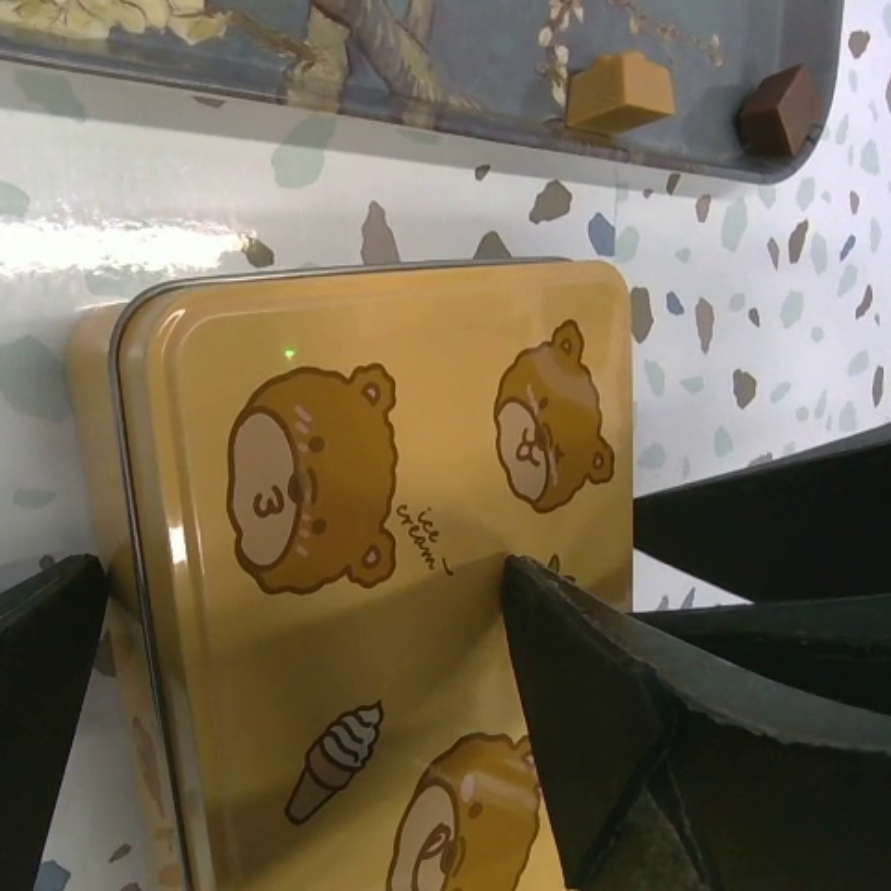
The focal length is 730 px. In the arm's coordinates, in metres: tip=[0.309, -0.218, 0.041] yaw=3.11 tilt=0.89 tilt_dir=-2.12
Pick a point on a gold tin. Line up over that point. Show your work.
Gold tin: pixel (325, 453)
Going straight down, the gripper lands at: (300, 570)
Error right in the picture ~ -0.009 m (as if seen from straight overhead; perspective puts the point's pixel right of the landing spot)
Error up in the picture ~ 0.027 m
Picture right, in the arm's axes = (cos(yaw), sin(yaw)) = (cos(3.11), sin(3.11)) = (-1.000, 0.032)
Picture up, in the arm's axes = (-sin(yaw), cos(yaw)) = (-0.032, -1.000)
Move = error right * picture right + error up * picture up = -0.009 * (-1.000, 0.032) + 0.027 * (-0.032, -1.000) = (0.008, -0.027) m
New position = tip + move = (0.309, -0.218) + (0.008, -0.027) = (0.317, -0.245) m
Length of the move = sqrt(0.008**2 + (-0.027)**2) = 0.028 m
Lined up to begin with (within 0.02 m)? 0.028 >= 0.02, so no
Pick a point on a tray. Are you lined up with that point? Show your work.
Tray: pixel (450, 65)
Going straight down, the gripper lands at: (300, 570)
Error right in the picture ~ 0.056 m
Error up in the picture ~ 0.119 m
Picture right, in the arm's axes = (cos(yaw), sin(yaw)) = (cos(3.11), sin(3.11)) = (-1.000, 0.032)
Picture up, in the arm's axes = (-sin(yaw), cos(yaw)) = (-0.032, -1.000)
Move = error right * picture right + error up * picture up = 0.056 * (-1.000, 0.032) + 0.119 * (-0.032, -1.000) = (-0.060, -0.117) m
New position = tip + move = (0.309, -0.218) + (-0.060, -0.117) = (0.249, -0.335) m
Length of the move = sqrt((-0.060)**2 + (-0.117)**2) = 0.131 m
Lined up (within 0.02 m)? 0.131 >= 0.02, so no
